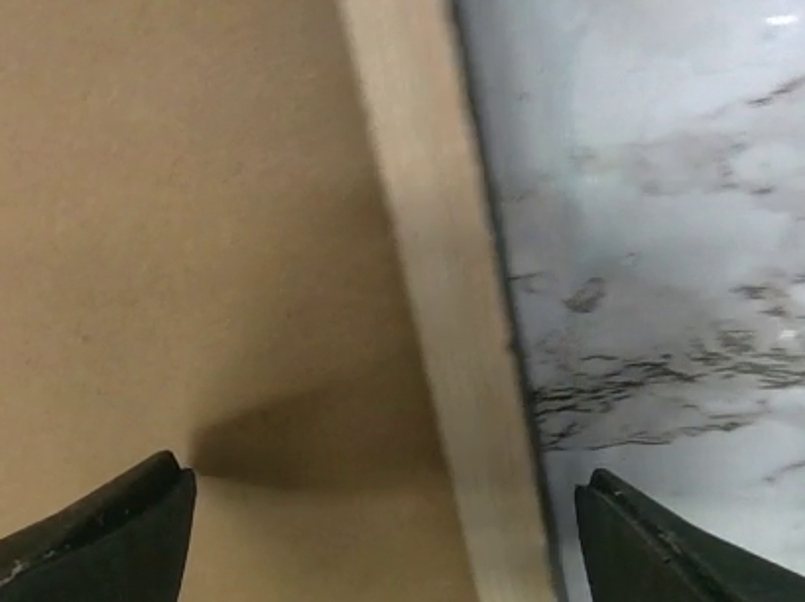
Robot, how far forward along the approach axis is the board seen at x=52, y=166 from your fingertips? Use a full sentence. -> The remaining forward travel before the fingers are even with the board seen at x=52, y=166 is 40mm.
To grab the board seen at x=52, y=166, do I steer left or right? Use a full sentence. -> The side of the gripper that the board seen at x=52, y=166 is on is the left.
